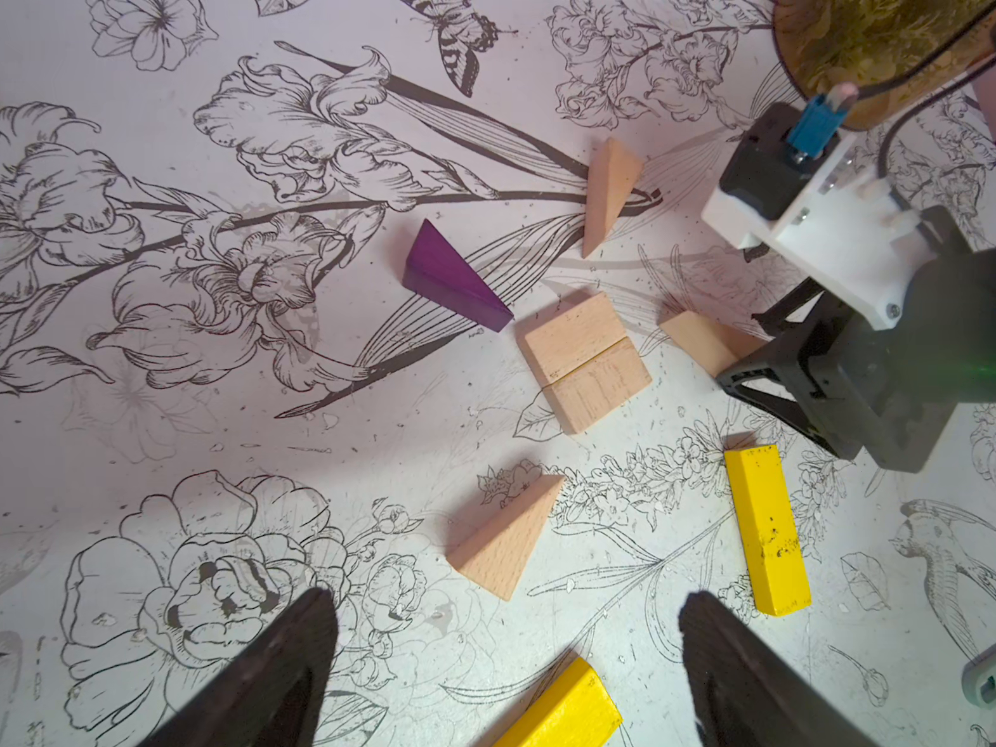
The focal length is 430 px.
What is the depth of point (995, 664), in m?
0.305
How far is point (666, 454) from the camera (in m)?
0.264
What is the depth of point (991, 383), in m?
0.160
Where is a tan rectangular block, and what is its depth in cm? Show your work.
Position in the image: (615, 376)
Edge pixels: (584, 364), (613, 409)
Size in the image = √((613 - 584)² + (409 - 364)²) = 54 px
Physical size ≈ 2.9 cm
Depth = focal length × physical size / size in the image = 430 × 2.9 / 54 = 23.1 cm
